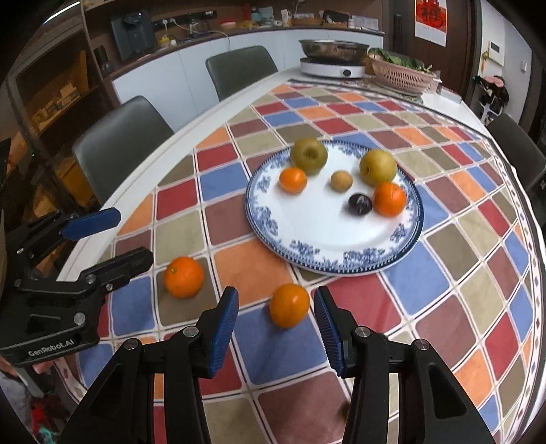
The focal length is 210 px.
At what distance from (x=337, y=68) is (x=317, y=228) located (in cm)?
63.8

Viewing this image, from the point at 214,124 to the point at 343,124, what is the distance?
28.3 centimetres

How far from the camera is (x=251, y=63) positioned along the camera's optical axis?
70.6 cm

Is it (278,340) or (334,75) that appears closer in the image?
(278,340)

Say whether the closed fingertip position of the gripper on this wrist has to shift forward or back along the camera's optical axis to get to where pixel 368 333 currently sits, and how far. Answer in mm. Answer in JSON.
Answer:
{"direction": "back", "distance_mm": 54}

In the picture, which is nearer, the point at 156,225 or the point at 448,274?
the point at 448,274

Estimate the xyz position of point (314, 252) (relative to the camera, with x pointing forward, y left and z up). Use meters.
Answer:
(0.200, -0.037, -0.016)

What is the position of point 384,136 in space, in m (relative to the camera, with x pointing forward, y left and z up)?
(0.327, -0.204, 0.185)

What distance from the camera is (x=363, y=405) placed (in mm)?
42

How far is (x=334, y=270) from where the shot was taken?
0.18 meters

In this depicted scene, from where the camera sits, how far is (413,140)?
1.045ft

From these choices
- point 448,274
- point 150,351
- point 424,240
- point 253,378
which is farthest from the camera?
point 424,240

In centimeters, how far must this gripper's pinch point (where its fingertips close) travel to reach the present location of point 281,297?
3.6

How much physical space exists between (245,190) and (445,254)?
0.27 meters

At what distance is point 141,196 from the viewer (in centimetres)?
30.3

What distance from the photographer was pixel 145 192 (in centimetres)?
30.9

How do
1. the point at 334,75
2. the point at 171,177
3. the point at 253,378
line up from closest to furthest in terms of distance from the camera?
1. the point at 253,378
2. the point at 171,177
3. the point at 334,75

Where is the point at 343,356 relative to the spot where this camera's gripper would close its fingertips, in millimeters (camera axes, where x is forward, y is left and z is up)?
(-61, -25, -10)

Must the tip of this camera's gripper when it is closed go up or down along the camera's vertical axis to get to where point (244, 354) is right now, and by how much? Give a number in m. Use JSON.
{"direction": "down", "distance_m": 0.067}

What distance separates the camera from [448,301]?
157 millimetres

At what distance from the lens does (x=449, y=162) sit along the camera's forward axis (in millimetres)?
278

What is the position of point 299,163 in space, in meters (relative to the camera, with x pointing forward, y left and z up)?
(0.254, -0.030, 0.091)

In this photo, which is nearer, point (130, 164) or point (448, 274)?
point (448, 274)

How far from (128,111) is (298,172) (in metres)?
0.77

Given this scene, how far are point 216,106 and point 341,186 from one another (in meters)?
0.47

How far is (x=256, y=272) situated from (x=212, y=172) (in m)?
0.19

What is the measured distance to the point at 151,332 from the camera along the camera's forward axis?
0.18 meters
